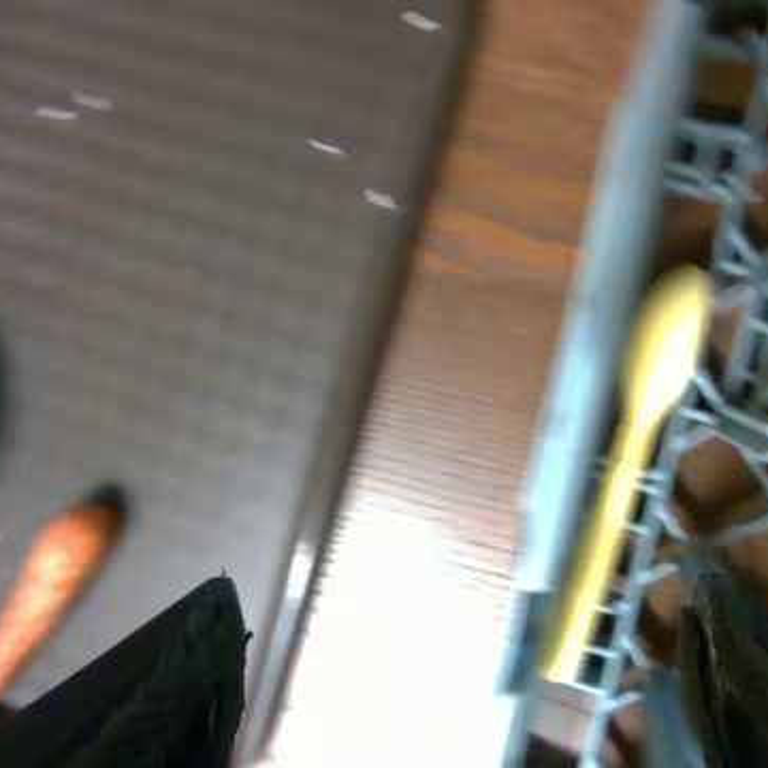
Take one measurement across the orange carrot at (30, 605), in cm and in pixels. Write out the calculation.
Actual size ≈ 2.4 cm
Endpoints: (13, 592), (56, 624)
Size in pixels = √((56 - 13)² + (624 - 592)²) = 54 px
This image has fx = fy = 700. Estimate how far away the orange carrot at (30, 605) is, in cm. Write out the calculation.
Depth = focal length · actual size / size in pixels = 700 · 2.4 / 54 = 31.1 cm
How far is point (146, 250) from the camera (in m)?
0.31
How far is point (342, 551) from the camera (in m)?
0.30
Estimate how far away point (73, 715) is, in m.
0.06
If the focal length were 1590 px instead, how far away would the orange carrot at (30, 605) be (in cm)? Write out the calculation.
Depth = focal length · actual size / size in pixels = 1590 · 2.4 / 54 = 70.7 cm
